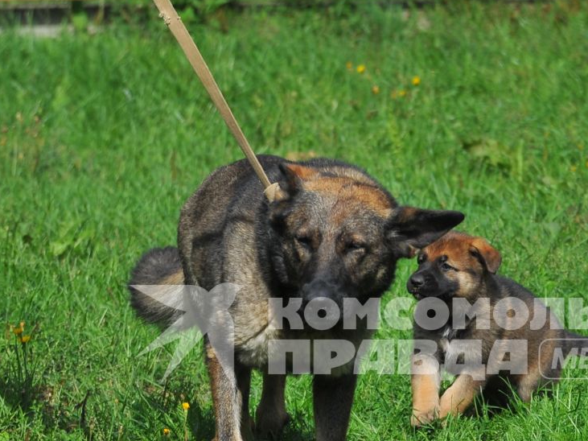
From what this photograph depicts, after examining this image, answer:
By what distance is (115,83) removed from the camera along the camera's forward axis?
34.9ft

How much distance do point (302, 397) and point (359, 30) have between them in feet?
19.0

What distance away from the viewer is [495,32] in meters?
11.3

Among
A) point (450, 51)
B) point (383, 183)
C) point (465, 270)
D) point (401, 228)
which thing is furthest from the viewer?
point (450, 51)

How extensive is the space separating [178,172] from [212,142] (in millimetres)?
608

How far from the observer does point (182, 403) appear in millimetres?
6157

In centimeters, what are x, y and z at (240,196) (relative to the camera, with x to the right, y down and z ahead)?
(-20, -9, 549)

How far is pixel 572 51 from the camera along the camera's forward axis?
1099cm

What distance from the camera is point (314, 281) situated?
15.9 ft

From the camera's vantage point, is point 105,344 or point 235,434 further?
point 105,344

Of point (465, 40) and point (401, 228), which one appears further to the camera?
point (465, 40)

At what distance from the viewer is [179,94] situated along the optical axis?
10.4m

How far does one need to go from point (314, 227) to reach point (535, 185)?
4093mm

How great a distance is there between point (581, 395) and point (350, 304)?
178 cm

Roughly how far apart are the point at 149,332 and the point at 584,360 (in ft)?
6.91

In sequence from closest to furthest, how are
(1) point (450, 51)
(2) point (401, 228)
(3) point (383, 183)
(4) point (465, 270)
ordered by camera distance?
1. (2) point (401, 228)
2. (4) point (465, 270)
3. (3) point (383, 183)
4. (1) point (450, 51)

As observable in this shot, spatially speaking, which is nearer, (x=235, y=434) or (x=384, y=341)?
(x=235, y=434)

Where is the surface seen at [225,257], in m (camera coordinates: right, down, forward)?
(-0.25, 0.14, 5.29)

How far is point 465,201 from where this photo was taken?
856 centimetres

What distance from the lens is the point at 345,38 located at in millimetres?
11522

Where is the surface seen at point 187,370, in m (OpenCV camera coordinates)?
(-0.48, 0.68, 6.49)

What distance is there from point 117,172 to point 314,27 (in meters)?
3.04

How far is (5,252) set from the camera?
24.9 feet
